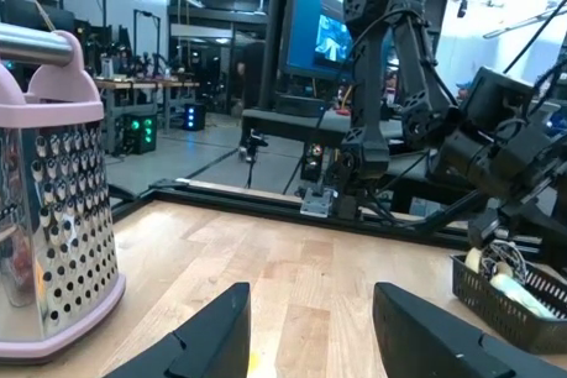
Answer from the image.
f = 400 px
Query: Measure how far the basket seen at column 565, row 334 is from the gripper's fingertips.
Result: It's 43.5 centimeters.
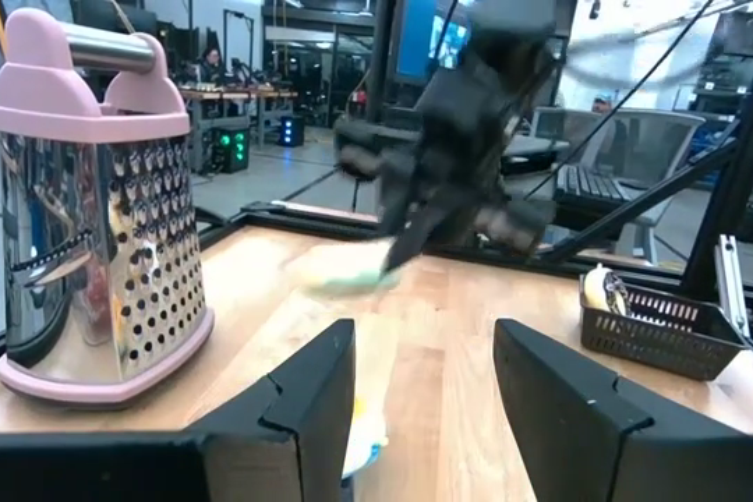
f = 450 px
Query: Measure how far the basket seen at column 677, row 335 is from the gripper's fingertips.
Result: It's 45.0 centimeters.
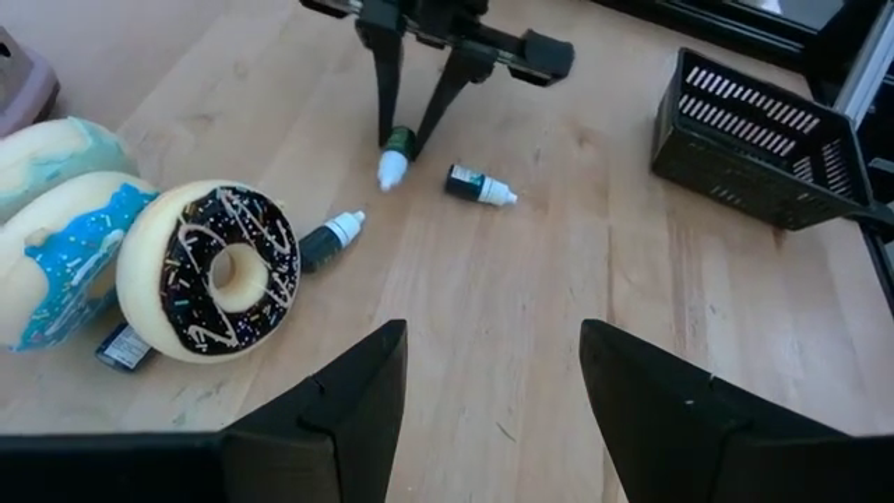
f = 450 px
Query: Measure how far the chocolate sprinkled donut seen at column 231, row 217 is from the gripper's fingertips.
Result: It's 14.1 centimeters.
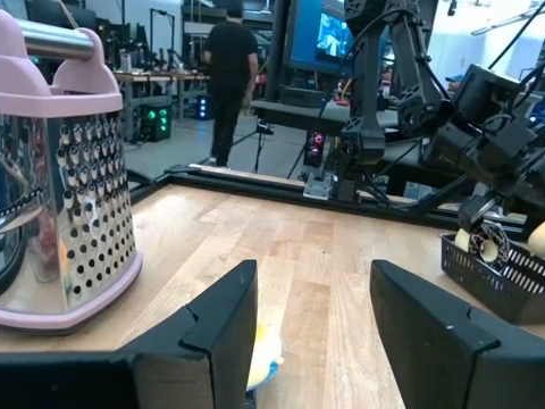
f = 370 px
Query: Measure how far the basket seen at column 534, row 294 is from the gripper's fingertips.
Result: It's 40.8 centimeters.
